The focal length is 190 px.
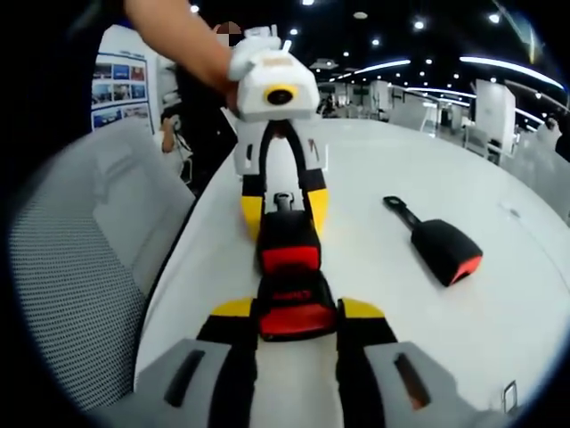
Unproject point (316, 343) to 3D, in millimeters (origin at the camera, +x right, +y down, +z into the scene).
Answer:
(16, 81, 102)

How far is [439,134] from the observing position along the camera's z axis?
3.750 meters

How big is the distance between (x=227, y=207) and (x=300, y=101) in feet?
0.579

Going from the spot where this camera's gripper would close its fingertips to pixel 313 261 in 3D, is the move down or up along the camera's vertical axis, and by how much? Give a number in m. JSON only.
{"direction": "up", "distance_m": 0.029}

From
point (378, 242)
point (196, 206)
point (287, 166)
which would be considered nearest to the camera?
point (378, 242)

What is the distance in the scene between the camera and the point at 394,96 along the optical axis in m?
4.369

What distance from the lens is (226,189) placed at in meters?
0.314

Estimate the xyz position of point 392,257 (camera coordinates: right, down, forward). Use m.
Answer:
(0.095, 0.037, 0.157)

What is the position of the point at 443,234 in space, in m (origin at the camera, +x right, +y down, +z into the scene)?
(0.143, 0.015, 0.135)

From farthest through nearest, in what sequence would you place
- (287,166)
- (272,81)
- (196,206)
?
1. (287,166)
2. (196,206)
3. (272,81)

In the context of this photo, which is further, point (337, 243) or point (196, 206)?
point (196, 206)

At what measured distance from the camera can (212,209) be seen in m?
0.259

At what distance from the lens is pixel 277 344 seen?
10.3cm

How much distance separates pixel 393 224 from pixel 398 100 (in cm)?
647.9

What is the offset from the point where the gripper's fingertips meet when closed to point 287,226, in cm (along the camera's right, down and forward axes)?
(-0.8, -5.5, 3.8)

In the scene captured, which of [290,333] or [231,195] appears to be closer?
[290,333]

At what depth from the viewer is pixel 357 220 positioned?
0.690 feet

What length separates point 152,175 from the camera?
0.713 feet

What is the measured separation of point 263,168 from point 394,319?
0.180m

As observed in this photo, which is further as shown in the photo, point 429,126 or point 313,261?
point 429,126

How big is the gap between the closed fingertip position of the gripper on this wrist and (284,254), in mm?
38

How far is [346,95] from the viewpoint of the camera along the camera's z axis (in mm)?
4931

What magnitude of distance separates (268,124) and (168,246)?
0.197m

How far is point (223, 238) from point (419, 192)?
11.99 inches

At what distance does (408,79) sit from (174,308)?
691.3 cm

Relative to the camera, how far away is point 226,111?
0.886 m

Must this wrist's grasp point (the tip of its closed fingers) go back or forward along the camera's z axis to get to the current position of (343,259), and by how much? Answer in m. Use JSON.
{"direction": "forward", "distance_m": 0.038}
